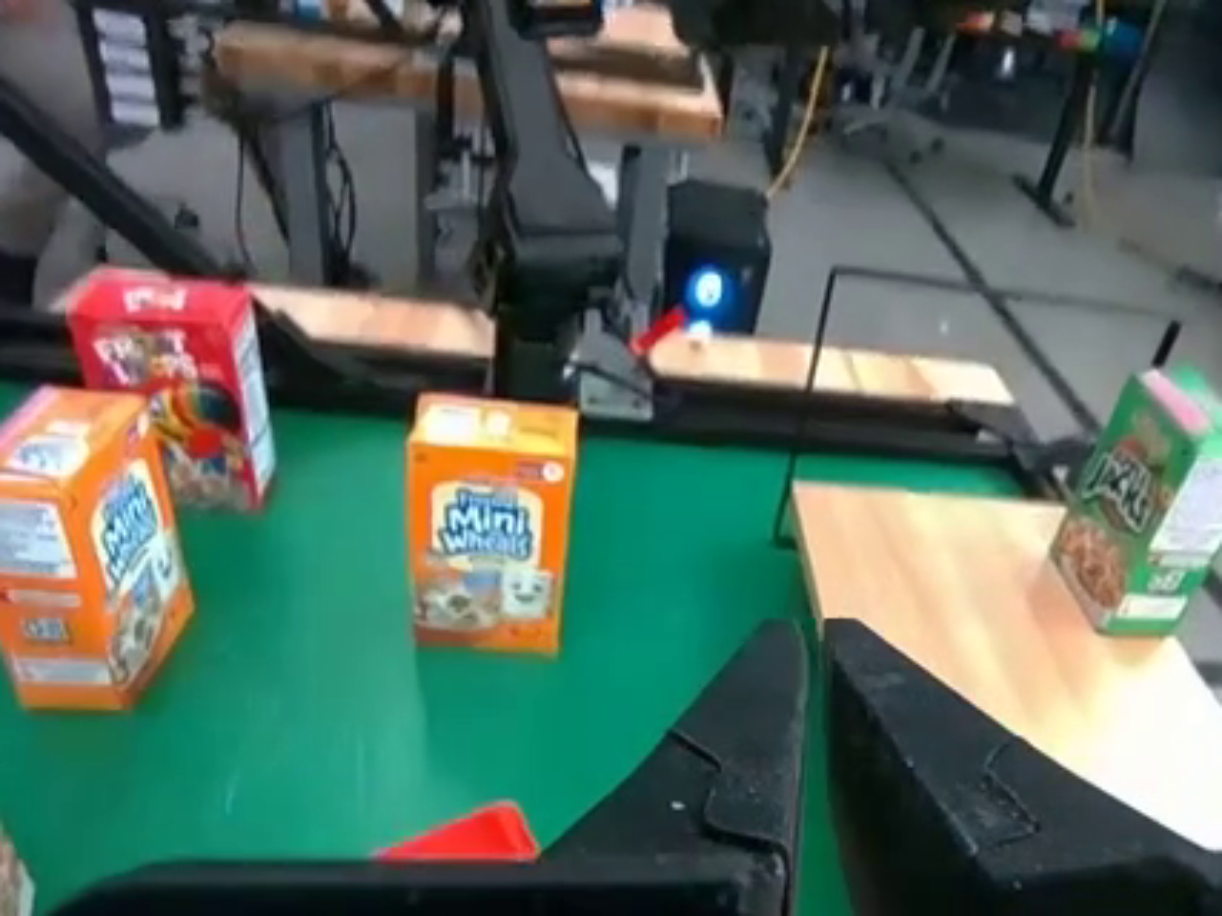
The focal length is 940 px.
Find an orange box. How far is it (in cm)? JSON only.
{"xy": [55, 488], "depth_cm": 33.9}
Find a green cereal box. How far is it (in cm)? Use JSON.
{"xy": [1169, 476], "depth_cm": 43.9}
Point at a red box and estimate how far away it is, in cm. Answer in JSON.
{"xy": [164, 330], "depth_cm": 46.0}
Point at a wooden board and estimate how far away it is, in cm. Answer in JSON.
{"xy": [928, 568], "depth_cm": 51.7}
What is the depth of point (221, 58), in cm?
146.0
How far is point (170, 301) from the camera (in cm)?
46.2
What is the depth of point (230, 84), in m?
1.509
